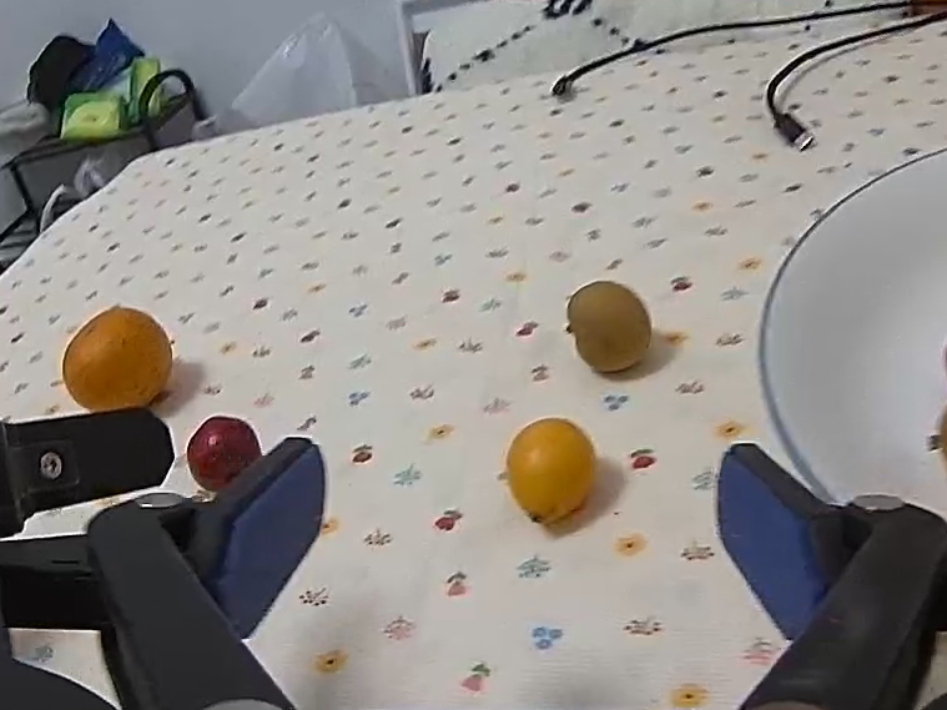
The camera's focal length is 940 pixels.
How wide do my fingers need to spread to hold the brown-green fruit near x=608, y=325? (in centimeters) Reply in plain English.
Edge to edge, the brown-green fruit near x=608, y=325 spans 2.5 centimeters.

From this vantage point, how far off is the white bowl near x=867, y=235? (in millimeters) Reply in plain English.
The white bowl near x=867, y=235 has a depth from the camera of 262 millimeters.

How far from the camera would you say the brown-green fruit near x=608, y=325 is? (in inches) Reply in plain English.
The estimated depth of the brown-green fruit near x=608, y=325 from the camera is 11.0 inches.

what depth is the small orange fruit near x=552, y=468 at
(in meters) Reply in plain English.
Measured from the camera, the small orange fruit near x=552, y=468 is 0.233 meters away.

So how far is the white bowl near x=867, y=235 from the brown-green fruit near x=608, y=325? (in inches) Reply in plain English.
A straight line from the white bowl near x=867, y=235 to the brown-green fruit near x=608, y=325 would be 3.3 inches long.

